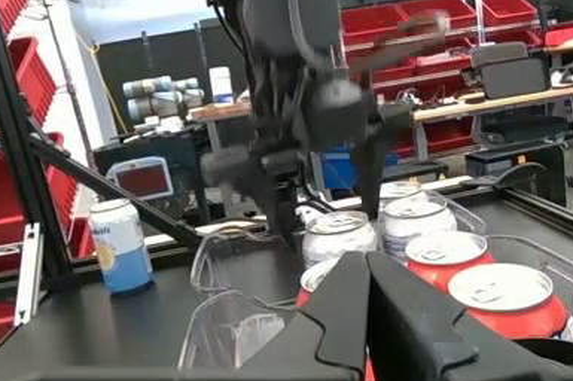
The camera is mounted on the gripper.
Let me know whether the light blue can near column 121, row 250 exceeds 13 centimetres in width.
No
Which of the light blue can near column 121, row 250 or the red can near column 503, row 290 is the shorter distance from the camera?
The red can
